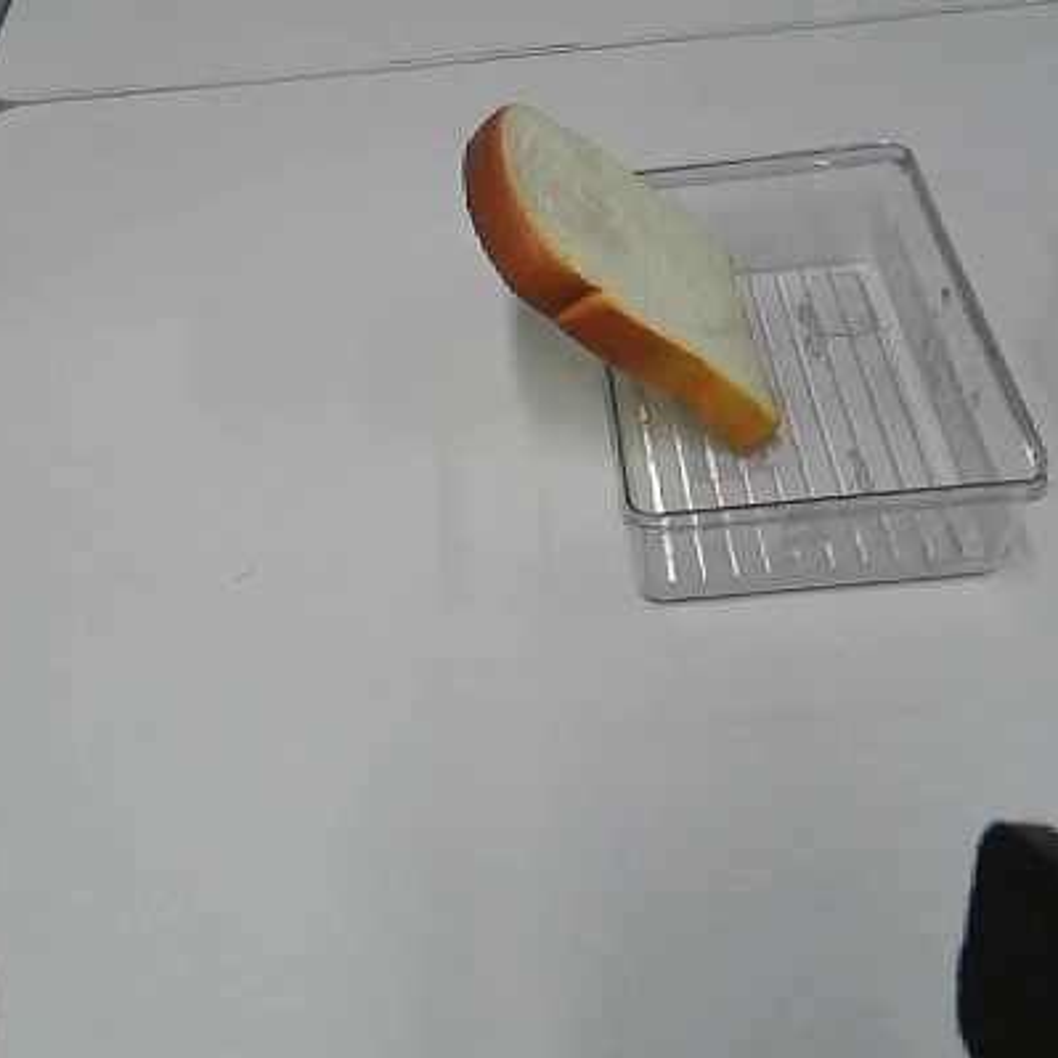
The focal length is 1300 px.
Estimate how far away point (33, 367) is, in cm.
55.6
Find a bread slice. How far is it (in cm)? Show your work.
Pixel: (584, 239)
Opposite edges: (464, 152), (771, 379)
Apparent span = sqrt((771 - 464)^2 + (379 - 152)^2) = 382 px
Real span: about 14.0 cm
Distance = focal length * real span / apparent span = 1300 * 14.0 / 382 = 47.6 cm
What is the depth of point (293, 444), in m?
0.513
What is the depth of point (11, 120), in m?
0.685
